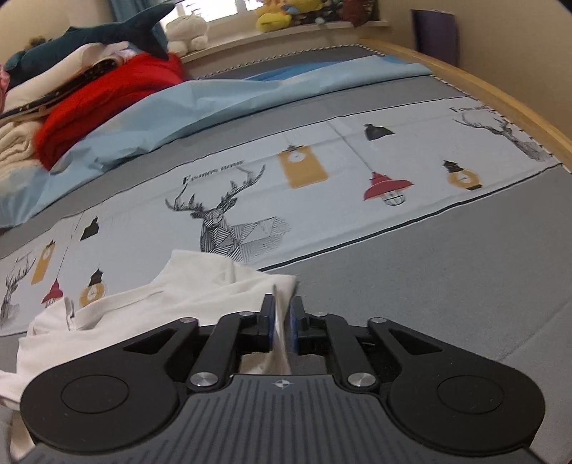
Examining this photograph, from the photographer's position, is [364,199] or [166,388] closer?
[166,388]

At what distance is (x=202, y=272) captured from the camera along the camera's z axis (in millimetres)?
312

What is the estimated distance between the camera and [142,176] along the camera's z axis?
549 mm

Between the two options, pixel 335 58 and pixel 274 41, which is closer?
pixel 335 58

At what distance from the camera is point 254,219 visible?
1.213 ft

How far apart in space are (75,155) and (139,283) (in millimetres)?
642

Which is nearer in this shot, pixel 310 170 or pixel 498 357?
pixel 498 357

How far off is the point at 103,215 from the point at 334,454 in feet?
1.996

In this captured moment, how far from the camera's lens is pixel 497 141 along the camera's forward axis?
1.247ft

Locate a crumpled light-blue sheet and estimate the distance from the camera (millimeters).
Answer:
(200, 106), 599 millimeters

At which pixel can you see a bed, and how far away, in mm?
(446, 271), 254 mm

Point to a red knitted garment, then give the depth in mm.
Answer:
[107,93], 562 mm

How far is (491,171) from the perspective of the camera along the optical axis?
33.5 cm

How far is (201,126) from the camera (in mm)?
615

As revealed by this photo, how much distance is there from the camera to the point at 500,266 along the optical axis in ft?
0.776

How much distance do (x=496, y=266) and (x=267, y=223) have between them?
0.982 feet

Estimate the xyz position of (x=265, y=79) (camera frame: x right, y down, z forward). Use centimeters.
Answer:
(-6.1, -53.3, 77.4)

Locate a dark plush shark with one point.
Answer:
[107,32]

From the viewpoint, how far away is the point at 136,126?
2.042ft

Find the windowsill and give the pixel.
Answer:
(286, 32)

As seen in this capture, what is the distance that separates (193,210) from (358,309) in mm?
297

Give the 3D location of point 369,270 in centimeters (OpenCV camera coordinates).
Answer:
(9.4, 3.4, 27.9)
